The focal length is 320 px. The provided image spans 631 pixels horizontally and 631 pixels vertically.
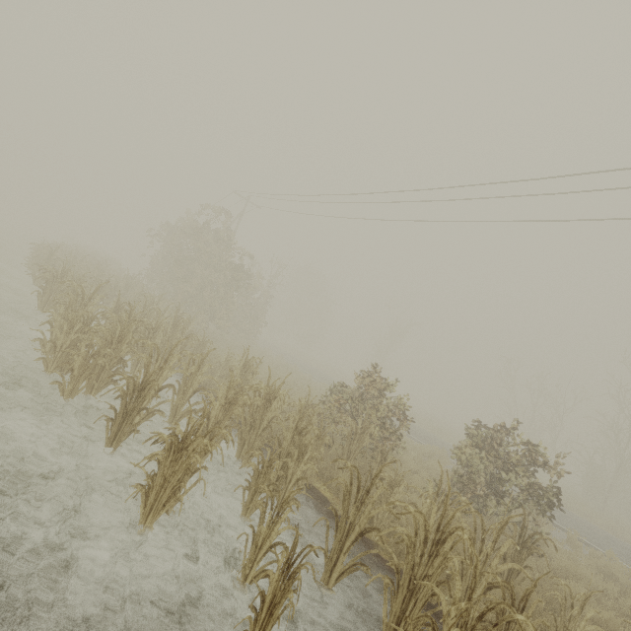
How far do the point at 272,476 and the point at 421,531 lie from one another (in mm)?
2071

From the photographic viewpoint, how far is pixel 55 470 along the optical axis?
4.19m

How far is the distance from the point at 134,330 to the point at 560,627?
960 centimetres

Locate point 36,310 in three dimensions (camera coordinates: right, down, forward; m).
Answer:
(-9.06, -0.18, 10.26)

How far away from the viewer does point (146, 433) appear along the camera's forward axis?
614 cm

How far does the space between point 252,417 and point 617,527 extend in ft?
84.2

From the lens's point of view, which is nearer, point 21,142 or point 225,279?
point 225,279

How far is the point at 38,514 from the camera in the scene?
11.4 ft

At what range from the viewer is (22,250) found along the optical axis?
76.7 feet

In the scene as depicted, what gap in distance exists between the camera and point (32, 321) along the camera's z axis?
940cm

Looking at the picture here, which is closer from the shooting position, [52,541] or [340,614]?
[52,541]

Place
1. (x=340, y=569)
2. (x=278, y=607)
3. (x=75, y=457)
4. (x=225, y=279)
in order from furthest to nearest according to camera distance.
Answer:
1. (x=225, y=279)
2. (x=75, y=457)
3. (x=340, y=569)
4. (x=278, y=607)

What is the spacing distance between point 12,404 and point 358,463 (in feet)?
21.5

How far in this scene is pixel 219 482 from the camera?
18.3 ft

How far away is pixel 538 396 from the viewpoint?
33875mm

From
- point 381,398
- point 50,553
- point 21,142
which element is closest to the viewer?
point 50,553

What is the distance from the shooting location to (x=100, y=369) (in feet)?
20.5

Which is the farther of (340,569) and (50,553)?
(340,569)

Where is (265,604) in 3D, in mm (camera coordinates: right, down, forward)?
(-454, 2639, 2877)

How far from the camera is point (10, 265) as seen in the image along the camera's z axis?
16094 mm
